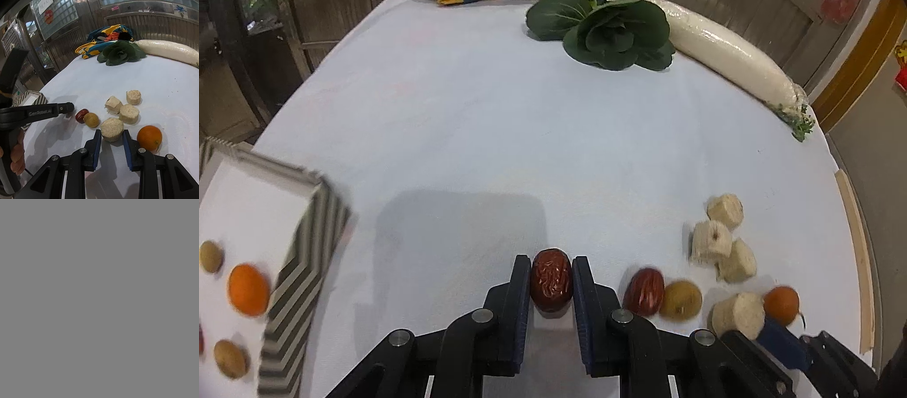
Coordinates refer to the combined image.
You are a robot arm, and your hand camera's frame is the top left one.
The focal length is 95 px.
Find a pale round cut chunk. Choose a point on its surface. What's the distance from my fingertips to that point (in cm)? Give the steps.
Where the fingertips would meet: pixel (110, 134), depth ≈ 12.9 cm
Pale round cut chunk: pixel (112, 129), depth ≈ 11.6 cm
Forward = object depth − fingertip depth = 11.6 − 12.9 = -1.3 cm
Right of the fingertips ≈ 0.2 cm
Down from the fingertips ≈ -1.1 cm
Straight-line distance = √(forward² + right² + down²) = √((-1.3)² + 0.2² + (-1.1)²) = 1.7 cm
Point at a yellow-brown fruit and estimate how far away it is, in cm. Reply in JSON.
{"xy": [91, 119], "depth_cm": 14.4}
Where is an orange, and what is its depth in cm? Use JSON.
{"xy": [149, 137], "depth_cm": 9.7}
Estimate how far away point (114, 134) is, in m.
0.113
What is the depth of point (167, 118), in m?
0.133
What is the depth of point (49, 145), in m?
0.148
